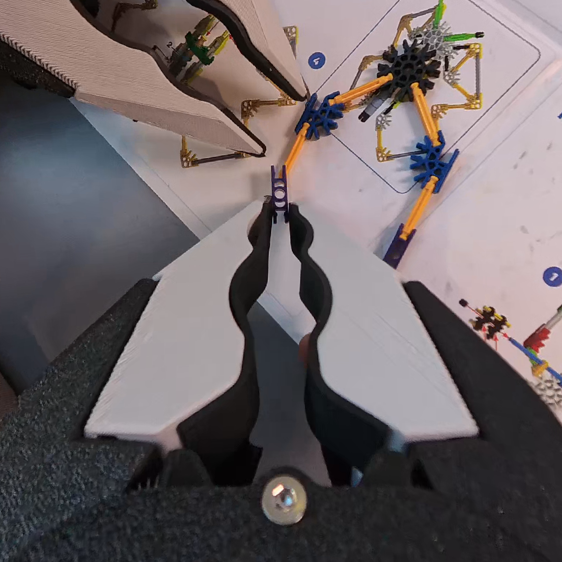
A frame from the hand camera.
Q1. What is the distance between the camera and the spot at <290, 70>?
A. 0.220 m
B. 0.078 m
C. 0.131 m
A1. C

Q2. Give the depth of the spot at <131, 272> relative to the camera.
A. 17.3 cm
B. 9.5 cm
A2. A

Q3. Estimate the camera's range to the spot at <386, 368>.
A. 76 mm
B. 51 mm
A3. A

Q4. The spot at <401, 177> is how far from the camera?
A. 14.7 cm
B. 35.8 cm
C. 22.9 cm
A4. A

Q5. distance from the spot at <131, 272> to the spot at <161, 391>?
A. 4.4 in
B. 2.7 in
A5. A

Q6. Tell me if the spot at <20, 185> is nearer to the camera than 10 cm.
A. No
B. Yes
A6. A

